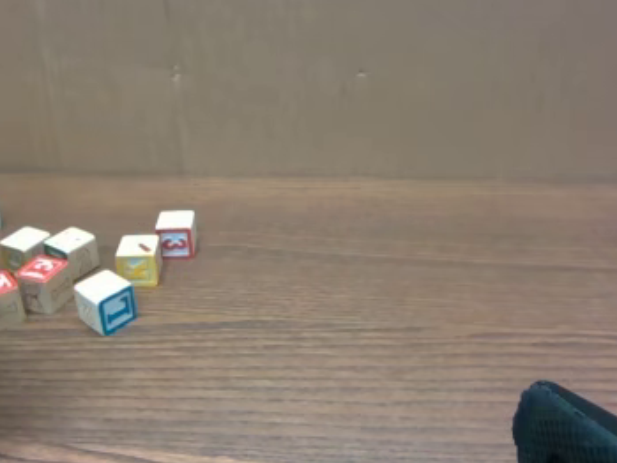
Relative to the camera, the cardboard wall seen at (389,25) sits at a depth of 55.4 cm.
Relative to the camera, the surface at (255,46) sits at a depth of 56.8 cm.
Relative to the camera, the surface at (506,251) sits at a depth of 50.1 cm.
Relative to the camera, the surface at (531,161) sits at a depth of 61.6 cm.
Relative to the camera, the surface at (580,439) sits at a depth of 8.6 cm.
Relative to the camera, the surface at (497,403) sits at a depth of 35.1 cm.
